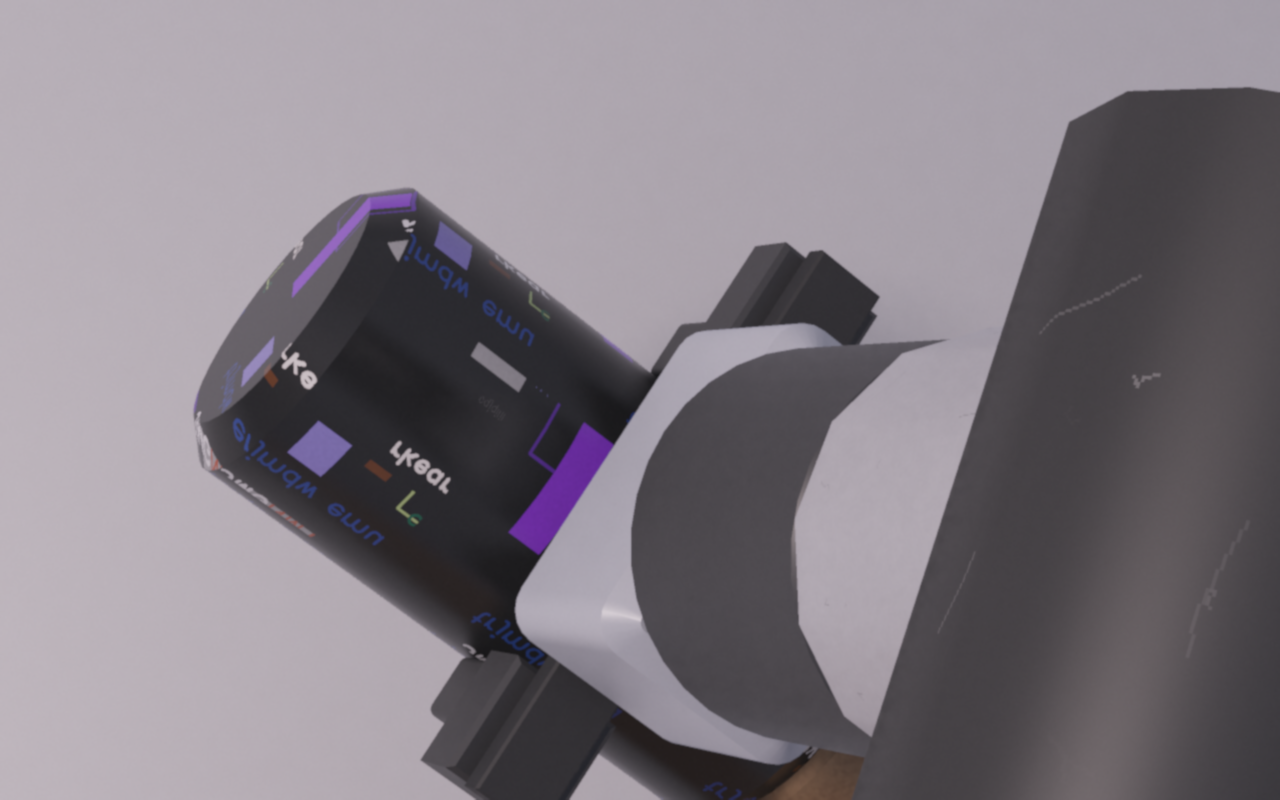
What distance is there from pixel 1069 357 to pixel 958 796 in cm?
5.1

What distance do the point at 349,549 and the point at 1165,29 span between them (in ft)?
0.916

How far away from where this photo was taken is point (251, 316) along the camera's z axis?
1.907 ft

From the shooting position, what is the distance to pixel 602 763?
0.713 m

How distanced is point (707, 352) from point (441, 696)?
9.1 cm

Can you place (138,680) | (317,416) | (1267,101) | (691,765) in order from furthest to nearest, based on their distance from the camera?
(138,680)
(691,765)
(317,416)
(1267,101)

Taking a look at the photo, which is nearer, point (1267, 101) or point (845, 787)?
point (1267, 101)

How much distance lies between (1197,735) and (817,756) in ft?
0.812

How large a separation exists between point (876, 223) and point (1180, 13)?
88mm

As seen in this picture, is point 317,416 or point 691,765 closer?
point 317,416

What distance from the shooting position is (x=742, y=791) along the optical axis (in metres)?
0.579

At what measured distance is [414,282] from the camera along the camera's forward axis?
546 mm

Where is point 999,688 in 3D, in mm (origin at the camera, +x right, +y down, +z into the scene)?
(39, 31, 349)

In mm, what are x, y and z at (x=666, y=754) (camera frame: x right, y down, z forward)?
(5, 64, 577)

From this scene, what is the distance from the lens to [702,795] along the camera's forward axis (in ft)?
1.913

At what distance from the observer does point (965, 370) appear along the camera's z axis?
41.4cm

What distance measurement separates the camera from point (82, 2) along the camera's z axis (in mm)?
744

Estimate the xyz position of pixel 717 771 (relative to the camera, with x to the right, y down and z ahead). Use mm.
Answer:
(14, 67, 577)

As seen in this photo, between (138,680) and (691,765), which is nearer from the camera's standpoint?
(691,765)

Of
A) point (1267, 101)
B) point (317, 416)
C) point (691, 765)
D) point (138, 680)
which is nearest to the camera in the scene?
point (1267, 101)

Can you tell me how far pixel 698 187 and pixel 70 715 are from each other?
0.609 feet

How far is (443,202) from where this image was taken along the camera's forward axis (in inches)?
29.01

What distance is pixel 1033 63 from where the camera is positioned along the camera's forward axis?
746 millimetres
